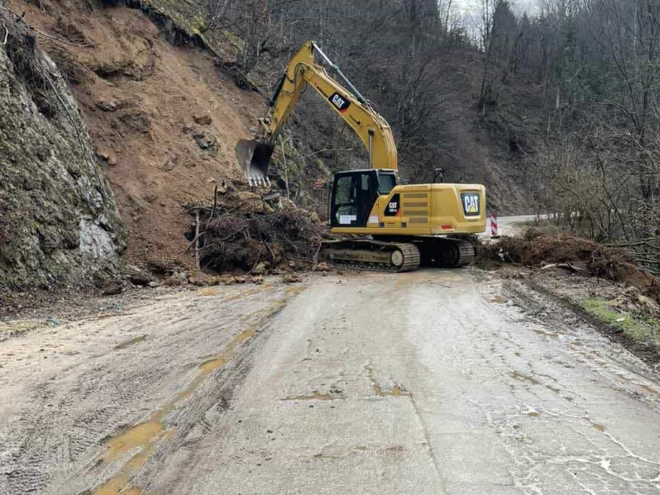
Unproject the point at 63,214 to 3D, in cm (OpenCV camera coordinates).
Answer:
(-510, -63, 1133)

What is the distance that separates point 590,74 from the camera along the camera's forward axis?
1961 inches

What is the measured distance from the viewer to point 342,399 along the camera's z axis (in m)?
5.09

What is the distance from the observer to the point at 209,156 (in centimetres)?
1777

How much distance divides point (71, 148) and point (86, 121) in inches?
122

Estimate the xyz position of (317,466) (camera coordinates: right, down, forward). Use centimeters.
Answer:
(-8, 141, 384)

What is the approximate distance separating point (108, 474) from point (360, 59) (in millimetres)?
38402

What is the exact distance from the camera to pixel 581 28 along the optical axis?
4297cm

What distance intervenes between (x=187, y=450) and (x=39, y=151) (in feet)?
30.8

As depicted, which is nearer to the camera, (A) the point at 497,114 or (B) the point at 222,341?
(B) the point at 222,341

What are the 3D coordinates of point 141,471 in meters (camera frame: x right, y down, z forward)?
(-1.20, 1.43, 3.78)

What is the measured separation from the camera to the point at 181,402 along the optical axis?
5050mm

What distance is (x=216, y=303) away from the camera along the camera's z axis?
1017 cm

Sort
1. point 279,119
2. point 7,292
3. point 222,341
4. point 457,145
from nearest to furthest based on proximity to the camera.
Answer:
point 222,341 < point 7,292 < point 279,119 < point 457,145

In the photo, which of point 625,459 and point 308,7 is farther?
point 308,7

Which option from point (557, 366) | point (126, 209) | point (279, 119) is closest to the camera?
point (557, 366)

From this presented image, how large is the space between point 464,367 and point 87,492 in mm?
3800

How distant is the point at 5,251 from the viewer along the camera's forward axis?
9.56 meters

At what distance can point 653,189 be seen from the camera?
45.8 ft

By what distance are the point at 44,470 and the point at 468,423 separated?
2977 mm

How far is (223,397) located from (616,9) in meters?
19.4

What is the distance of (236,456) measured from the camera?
3994 mm

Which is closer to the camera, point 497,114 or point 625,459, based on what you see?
point 625,459
